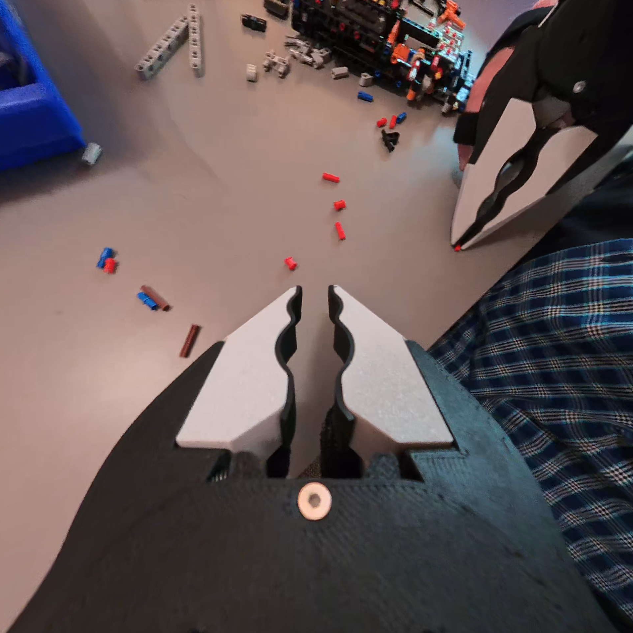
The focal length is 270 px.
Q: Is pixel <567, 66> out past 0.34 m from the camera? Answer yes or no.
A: No.
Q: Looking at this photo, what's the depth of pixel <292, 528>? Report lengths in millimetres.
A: Pixel <292, 528> sits about 46 mm away.
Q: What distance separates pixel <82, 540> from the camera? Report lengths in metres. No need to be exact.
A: Roughly 0.05 m from the viewpoint.
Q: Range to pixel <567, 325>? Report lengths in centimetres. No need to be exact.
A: Close to 19 cm.
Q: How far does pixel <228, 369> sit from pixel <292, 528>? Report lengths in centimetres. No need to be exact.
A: Close to 5 cm.
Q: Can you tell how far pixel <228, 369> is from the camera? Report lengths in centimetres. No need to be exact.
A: 8 cm.
